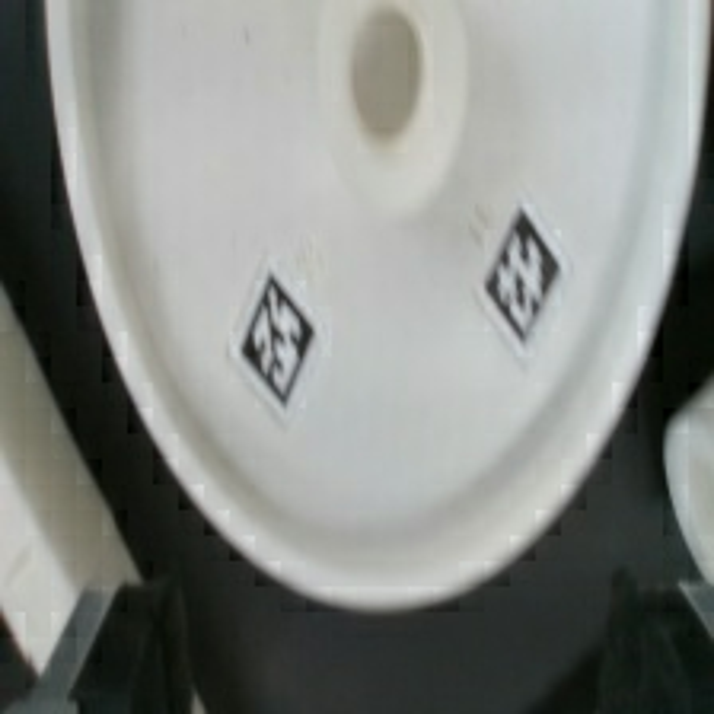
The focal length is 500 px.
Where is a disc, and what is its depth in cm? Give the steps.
Location: (380, 285)
Opposite edges: (100, 304), (661, 304)
Size in the image = 661 - 100 = 561 px
Physical size ≈ 18.7 cm
Distance from the camera = focal length * physical size / size in the image = 500 * 18.7 / 561 = 16.7 cm
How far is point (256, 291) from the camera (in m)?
0.176
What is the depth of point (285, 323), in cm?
17.8
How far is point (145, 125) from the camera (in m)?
0.164
